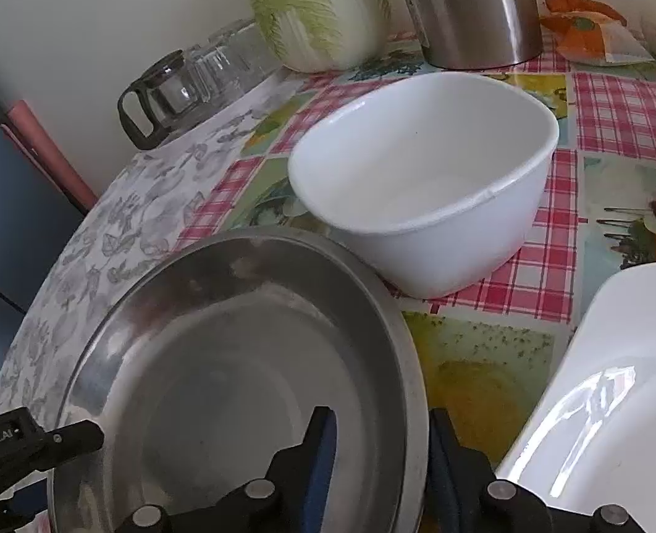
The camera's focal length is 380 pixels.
Between the white square bowl seen at (x=424, y=180) and the spot at (x=590, y=509), the lens is nearest to the spot at (x=590, y=509).
The distance from the camera to the spot at (x=303, y=68) exceeds that to the orange packet seen at (x=585, y=27) by 18.0 centimetres.
The 3D distance between the round steel plate seen at (x=220, y=339) and the orange packet seen at (x=585, y=27) comes to 37.1 centimetres.
From the look of it, the round steel plate seen at (x=220, y=339) is 20.4 centimetres from the camera.
The spot at (x=443, y=262) is farther from the camera than the spot at (x=471, y=206) by 2.7 centimetres.
